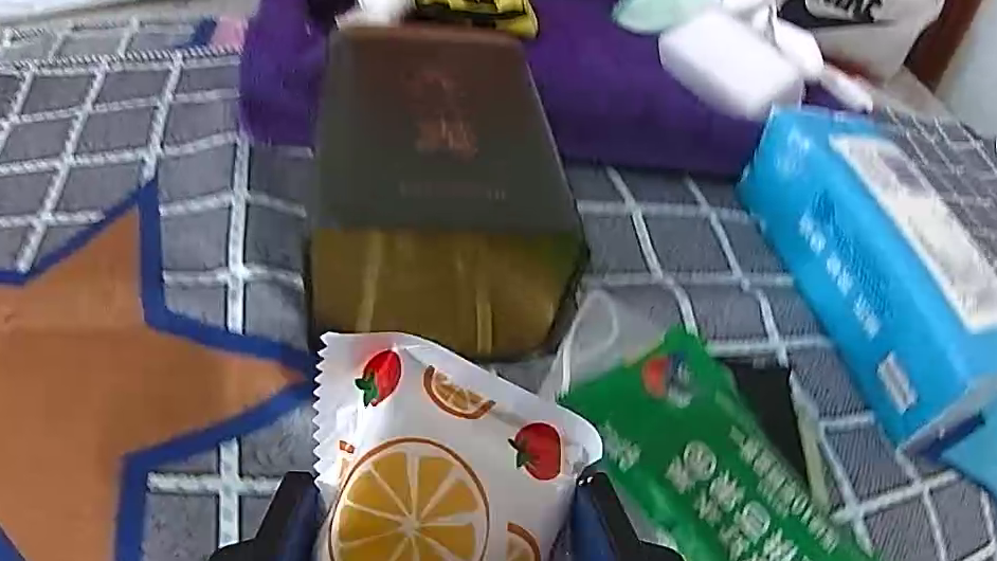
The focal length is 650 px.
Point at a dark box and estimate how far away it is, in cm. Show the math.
Pixel: (446, 232)
Opposite edges: (317, 183), (574, 201)
Apparent size = sqrt((574 - 317)^2 + (201 - 183)^2) = 258 px
Real size: about 7.4 cm
Distance = focal length * real size / apparent size = 650 * 7.4 / 258 = 18.6 cm
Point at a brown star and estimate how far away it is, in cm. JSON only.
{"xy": [58, 380], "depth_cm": 18.6}
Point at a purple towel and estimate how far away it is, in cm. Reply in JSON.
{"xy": [616, 107], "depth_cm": 27.7}
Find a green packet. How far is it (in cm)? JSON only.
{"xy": [687, 451], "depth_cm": 17.8}
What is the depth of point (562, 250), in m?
0.180
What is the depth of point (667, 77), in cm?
36.6
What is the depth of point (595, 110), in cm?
27.7
